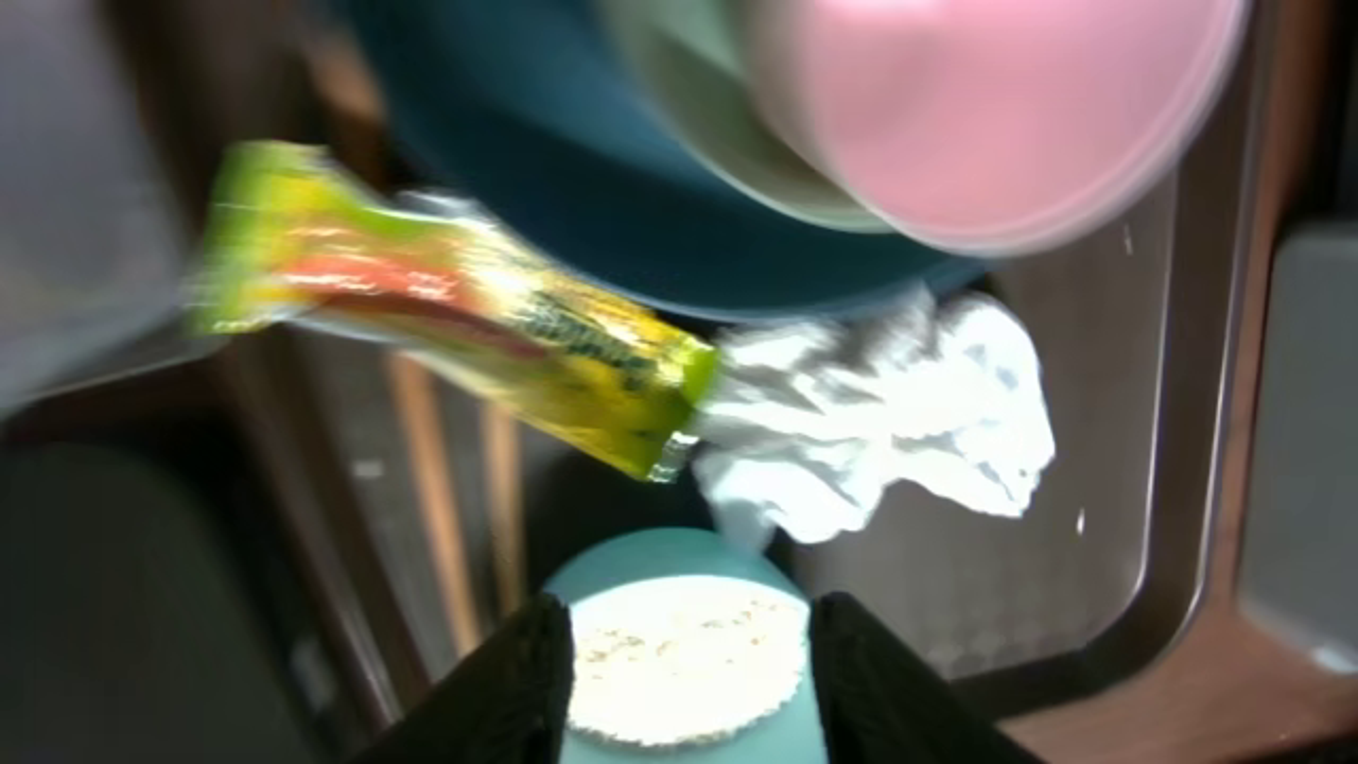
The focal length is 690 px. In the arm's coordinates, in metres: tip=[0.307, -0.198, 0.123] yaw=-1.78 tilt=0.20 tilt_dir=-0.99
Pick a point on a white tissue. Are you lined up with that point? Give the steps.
White tissue: at (856, 406)
Spot straight below the gripper: (627, 386)
Error right in the image ≈ 0.068 m
Error up in the image ≈ -0.008 m
Image right, in the arm's axes = (cos(yaw), sin(yaw)) = (cos(-1.78), sin(-1.78)) = (-0.208, -0.978)
Image up, in the arm's axes = (-sin(yaw), cos(yaw)) = (0.978, -0.208)
Move = error right × image right + error up × image up = 0.068 × (-0.208, -0.978) + (-0.008) × (0.978, -0.208) = (-0.022, -0.065) m
Target = tip + move = (0.307, -0.198) + (-0.022, -0.065) = (0.285, -0.263) m
Distance to move = √((-0.022)² + (-0.065)²) = 0.069 m
Lined up (within 0.02 m)? 0.069 ≥ 0.02, so no
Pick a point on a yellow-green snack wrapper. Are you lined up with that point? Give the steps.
Yellow-green snack wrapper: at (336, 264)
Spot straight below the gripper: (627, 386)
Error right in the image ≈ -0.076 m
Error up in the image ≈ 0.035 m
Image right, in the arm's axes = (cos(yaw), sin(yaw)) = (cos(-1.78), sin(-1.78)) = (-0.208, -0.978)
Image up, in the arm's axes = (-sin(yaw), cos(yaw)) = (0.978, -0.208)
Move = error right × image right + error up × image up = -0.076 × (-0.208, -0.978) + 0.035 × (0.978, -0.208) = (0.050, 0.067) m
Target = tip + move = (0.307, -0.198) + (0.050, 0.067) = (0.357, -0.131) m
Distance to move = √(0.050² + 0.067²) = 0.084 m
Lined up (within 0.02 m)? 0.084 ≥ 0.02, so no
